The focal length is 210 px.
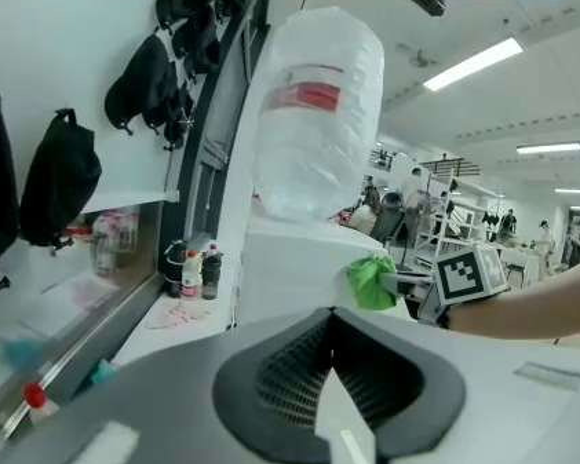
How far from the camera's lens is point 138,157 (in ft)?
2.01

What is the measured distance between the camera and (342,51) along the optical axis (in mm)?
313

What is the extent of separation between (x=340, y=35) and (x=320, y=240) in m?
0.42

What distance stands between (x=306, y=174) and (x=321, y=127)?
8.8 centimetres

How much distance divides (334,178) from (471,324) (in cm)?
30.6

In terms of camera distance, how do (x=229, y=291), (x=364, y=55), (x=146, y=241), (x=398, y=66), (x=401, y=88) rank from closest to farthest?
(x=364, y=55) → (x=146, y=241) → (x=229, y=291) → (x=398, y=66) → (x=401, y=88)

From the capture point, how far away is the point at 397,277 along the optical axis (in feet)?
0.99

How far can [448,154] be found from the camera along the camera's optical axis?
3.94 m

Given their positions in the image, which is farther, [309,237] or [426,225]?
[426,225]

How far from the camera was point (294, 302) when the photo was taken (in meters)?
0.37

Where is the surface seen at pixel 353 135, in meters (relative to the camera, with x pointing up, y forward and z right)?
(0.175, 0.338, 0.111)

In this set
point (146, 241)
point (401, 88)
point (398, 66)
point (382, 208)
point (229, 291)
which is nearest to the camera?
point (146, 241)

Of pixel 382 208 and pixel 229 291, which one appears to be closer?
pixel 229 291

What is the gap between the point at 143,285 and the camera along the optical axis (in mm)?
826

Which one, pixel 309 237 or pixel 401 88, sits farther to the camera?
pixel 401 88

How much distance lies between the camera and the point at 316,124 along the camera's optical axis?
33.1cm

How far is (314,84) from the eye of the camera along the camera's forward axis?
0.32m

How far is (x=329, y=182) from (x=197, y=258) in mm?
739

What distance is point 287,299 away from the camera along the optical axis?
14.27 inches

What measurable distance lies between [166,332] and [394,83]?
367.2 cm

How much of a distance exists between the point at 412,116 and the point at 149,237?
4.26m

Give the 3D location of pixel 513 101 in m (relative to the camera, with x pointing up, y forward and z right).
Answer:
(1.768, 1.503, 3.030)

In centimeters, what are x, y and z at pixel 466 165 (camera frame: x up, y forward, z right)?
(156.5, 382.2, 431.2)
